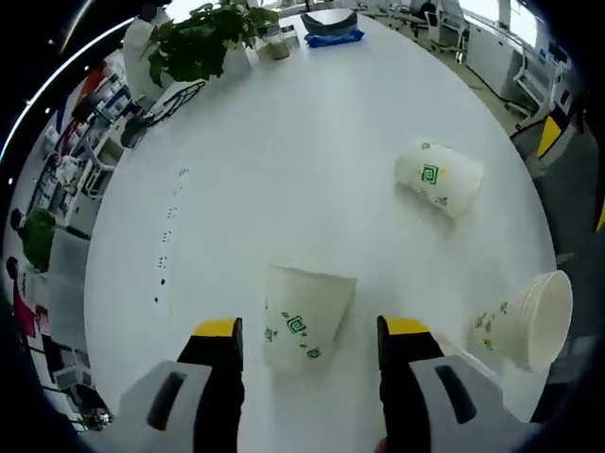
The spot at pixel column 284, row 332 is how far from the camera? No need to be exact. about 0.13 metres
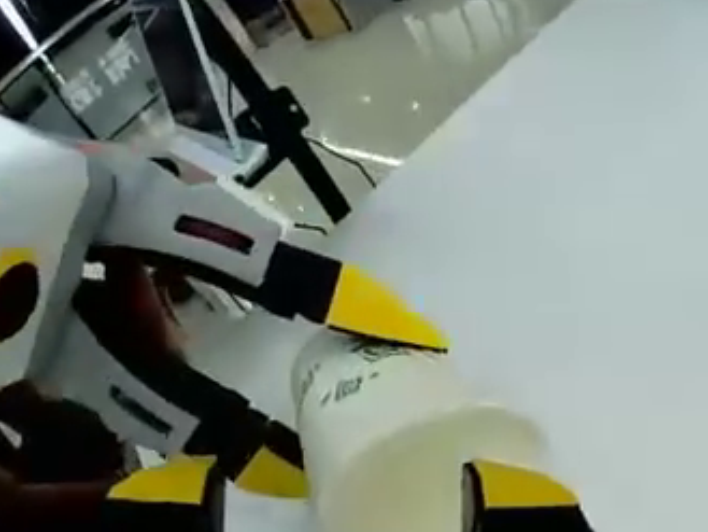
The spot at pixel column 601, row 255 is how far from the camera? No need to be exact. about 0.34 metres
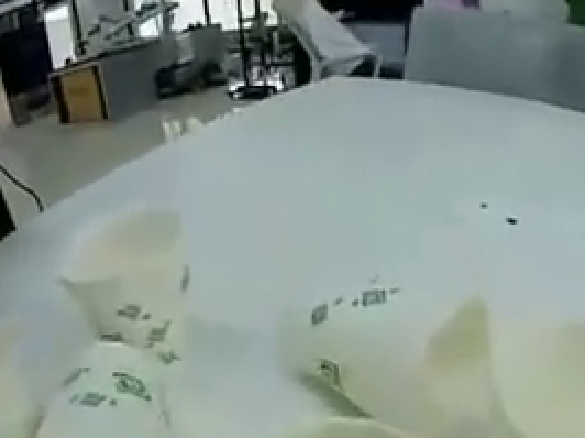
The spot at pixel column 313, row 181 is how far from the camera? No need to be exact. about 0.49 metres
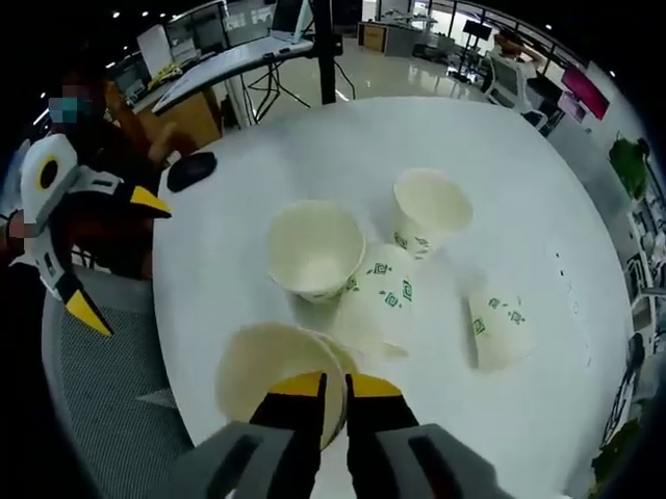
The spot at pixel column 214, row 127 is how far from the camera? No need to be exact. about 1.26 metres
